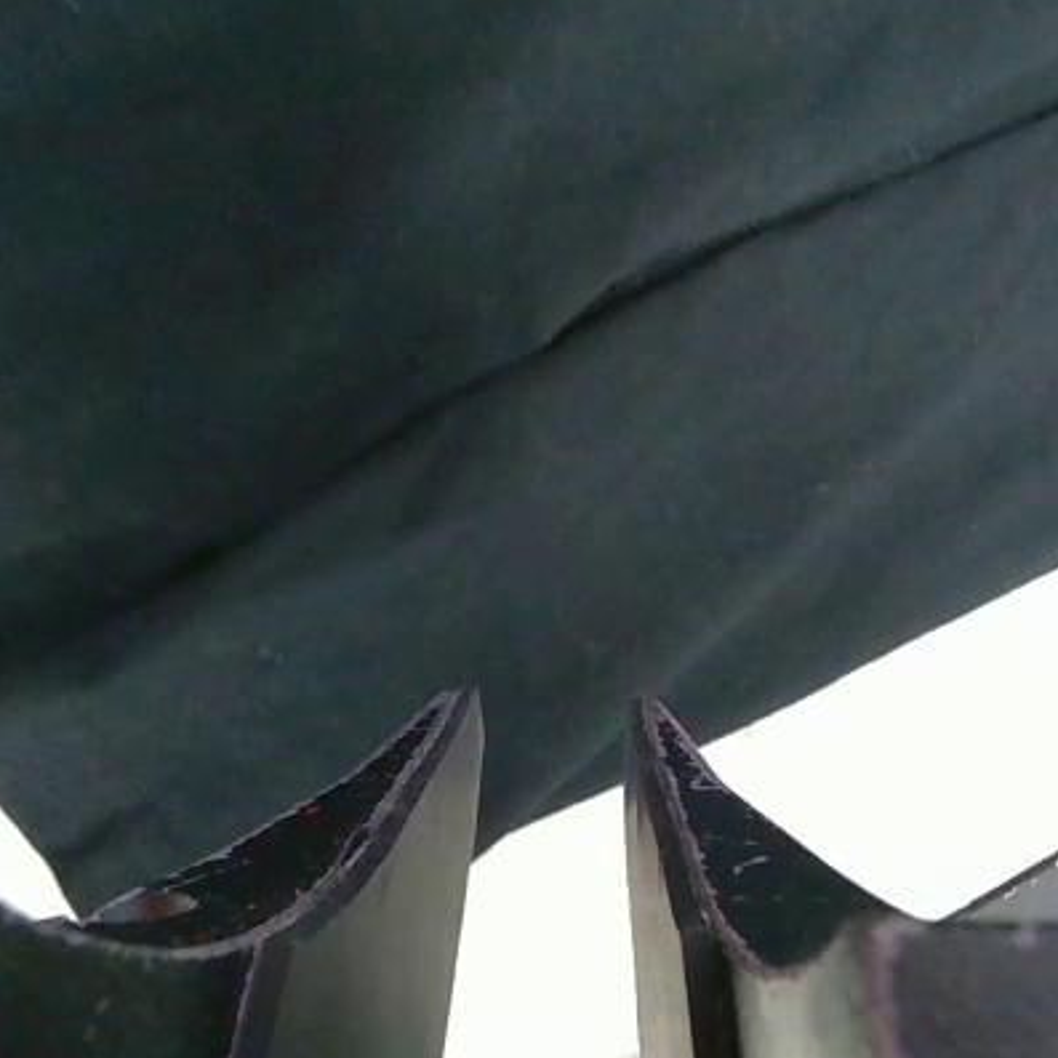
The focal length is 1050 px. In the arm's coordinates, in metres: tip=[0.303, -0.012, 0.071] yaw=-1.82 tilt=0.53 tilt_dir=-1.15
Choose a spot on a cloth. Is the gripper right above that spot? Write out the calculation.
Cloth: at (270, 347)
Going straight down, the gripper lands at: (433, 544)
Gap right in the picture ≈ -0.022 m
Gap up in the picture ≈ 0.040 m
Picture right, in the arm's axes = (cos(yaw), sin(yaw)) = (cos(-1.82), sin(-1.82)) = (-0.247, -0.969)
Picture up, in the arm's axes = (-sin(yaw), cos(yaw)) = (0.969, -0.247)
Move = gap right · picture right + gap up · picture up = -0.022 · (-0.247, -0.969) + 0.040 · (0.969, -0.247) = (0.044, 0.011) m
Goal = tip + move = (0.303, -0.012) + (0.044, 0.011) = (0.347, -0.001) m
Length of the move = √(0.044² + 0.011²) = 0.045 m
Lined up (within 0.02 m)? 0.045 ≥ 0.02, so no
